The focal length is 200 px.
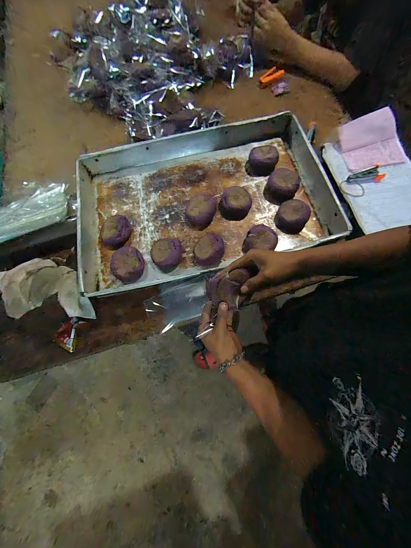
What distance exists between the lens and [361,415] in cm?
20.6

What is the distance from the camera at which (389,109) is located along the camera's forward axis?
0.575 m

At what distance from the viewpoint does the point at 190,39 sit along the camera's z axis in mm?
795

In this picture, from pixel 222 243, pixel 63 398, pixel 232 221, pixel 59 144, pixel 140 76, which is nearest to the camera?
pixel 222 243

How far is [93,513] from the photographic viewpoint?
1015mm

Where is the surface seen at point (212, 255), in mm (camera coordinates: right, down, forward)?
(16, -44, 482)

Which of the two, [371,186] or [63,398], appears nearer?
[371,186]

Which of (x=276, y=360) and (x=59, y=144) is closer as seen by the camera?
(x=276, y=360)

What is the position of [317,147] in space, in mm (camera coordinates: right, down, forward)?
(339, -385, 621)

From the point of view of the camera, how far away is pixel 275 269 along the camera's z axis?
36.0 cm

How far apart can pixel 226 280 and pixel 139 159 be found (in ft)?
1.544

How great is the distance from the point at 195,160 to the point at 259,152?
187mm

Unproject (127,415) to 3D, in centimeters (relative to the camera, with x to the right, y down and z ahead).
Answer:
(-43.0, 78.8, 113.7)

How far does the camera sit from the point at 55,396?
3.911 ft

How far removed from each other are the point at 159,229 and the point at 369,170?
0.602m

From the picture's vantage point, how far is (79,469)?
110.1 cm

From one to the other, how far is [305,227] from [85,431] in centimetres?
154.2

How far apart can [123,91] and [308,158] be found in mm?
650

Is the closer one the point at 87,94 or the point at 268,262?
the point at 268,262

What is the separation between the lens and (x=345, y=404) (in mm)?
233

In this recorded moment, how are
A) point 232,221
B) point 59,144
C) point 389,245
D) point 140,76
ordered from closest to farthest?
point 389,245 < point 232,221 < point 140,76 < point 59,144

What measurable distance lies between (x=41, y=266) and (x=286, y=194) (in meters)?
0.652

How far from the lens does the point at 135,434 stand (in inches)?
43.98
